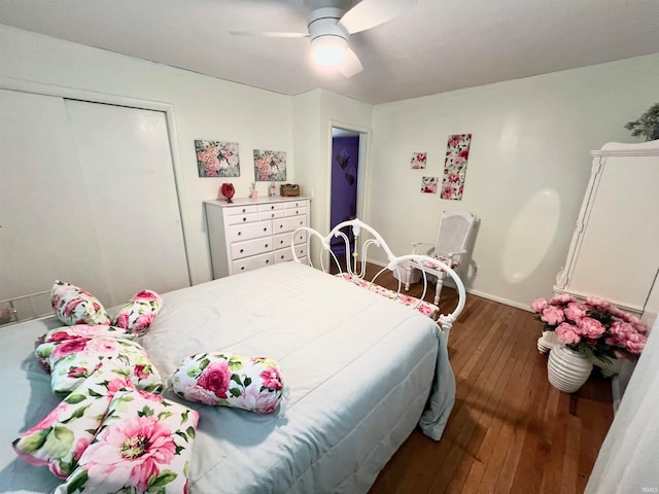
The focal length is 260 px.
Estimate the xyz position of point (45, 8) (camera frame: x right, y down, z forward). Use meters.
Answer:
(-1.67, -1.41, 1.52)

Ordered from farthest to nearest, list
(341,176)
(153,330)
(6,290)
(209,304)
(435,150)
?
1. (341,176)
2. (435,150)
3. (6,290)
4. (209,304)
5. (153,330)

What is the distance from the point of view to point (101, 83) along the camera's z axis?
2098mm

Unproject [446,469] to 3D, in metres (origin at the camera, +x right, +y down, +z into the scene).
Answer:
(0.61, 1.16, 1.34)

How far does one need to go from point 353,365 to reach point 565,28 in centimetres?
242

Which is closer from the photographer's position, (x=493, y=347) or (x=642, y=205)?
(x=642, y=205)

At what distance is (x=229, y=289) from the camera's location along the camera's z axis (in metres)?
1.77

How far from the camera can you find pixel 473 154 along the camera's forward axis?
2.97 meters

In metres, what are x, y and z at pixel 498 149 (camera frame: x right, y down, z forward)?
(1.84, -1.05, 2.80)

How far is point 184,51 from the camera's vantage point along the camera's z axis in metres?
2.10

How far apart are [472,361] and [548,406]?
1.64ft

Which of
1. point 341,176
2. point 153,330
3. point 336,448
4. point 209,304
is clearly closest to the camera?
point 336,448

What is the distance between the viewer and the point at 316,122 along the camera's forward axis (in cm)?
311

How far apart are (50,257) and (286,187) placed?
7.44 ft

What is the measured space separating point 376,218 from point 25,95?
12.1 ft

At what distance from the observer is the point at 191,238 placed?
2.84 metres

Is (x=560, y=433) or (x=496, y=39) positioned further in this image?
(x=496, y=39)

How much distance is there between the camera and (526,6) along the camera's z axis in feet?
4.71

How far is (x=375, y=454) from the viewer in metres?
1.16

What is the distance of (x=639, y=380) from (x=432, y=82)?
9.19 ft

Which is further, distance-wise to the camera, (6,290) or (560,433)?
(6,290)

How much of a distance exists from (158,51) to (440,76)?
98.6 inches

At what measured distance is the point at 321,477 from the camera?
893 mm
